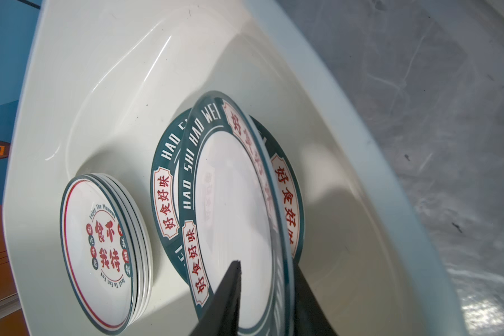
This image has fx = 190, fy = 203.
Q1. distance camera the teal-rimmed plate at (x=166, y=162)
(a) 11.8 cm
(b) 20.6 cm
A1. (b)

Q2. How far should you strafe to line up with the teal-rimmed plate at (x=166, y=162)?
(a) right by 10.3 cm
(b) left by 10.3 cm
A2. (b)

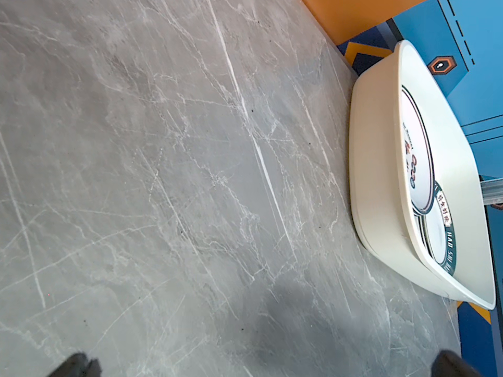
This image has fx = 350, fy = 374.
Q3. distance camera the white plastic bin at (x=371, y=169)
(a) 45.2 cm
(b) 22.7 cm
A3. (a)

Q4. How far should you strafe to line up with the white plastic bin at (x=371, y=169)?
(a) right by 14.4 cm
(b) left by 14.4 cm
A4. (a)

